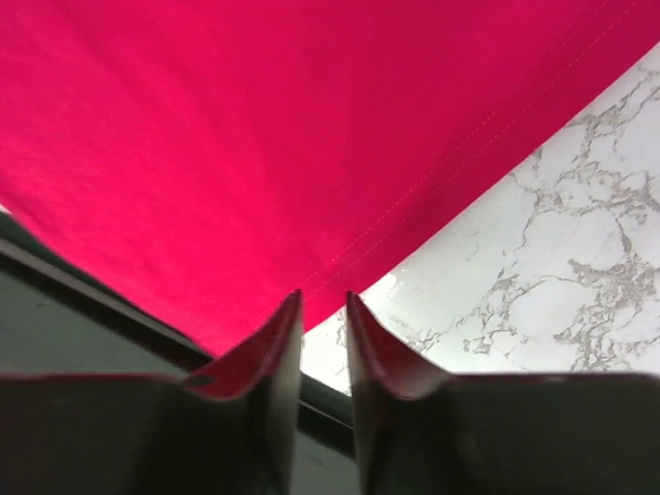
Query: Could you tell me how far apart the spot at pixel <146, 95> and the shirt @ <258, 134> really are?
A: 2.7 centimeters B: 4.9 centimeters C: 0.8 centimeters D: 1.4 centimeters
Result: B
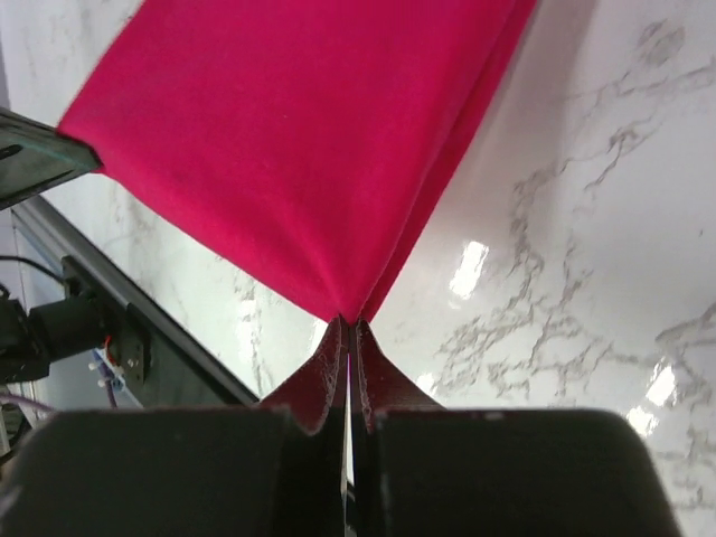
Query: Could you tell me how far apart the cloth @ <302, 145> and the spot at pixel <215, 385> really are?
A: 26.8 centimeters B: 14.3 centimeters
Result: A
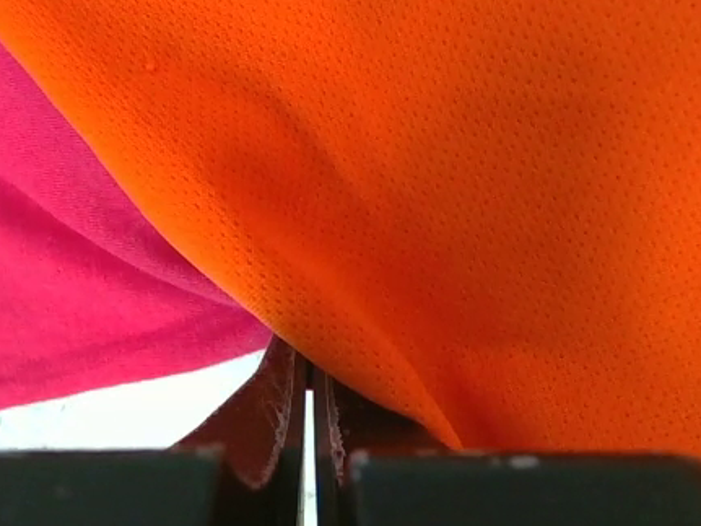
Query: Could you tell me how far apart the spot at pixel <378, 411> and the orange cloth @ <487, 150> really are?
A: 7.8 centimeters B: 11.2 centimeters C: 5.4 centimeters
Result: C
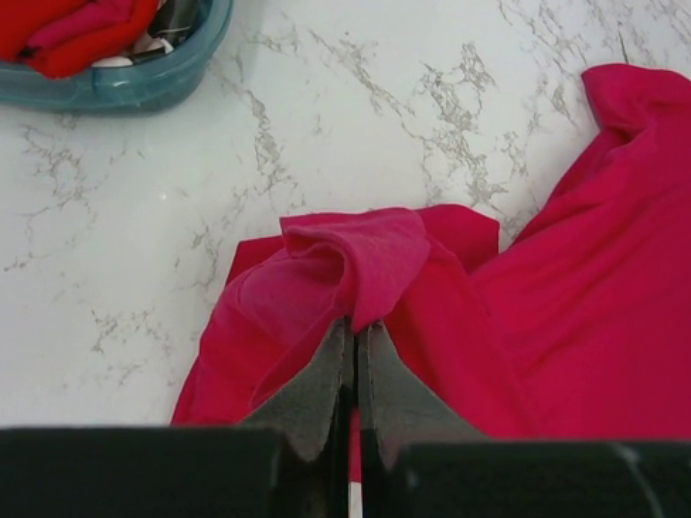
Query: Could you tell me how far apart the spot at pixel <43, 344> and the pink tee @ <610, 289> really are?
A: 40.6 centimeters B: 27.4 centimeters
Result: A
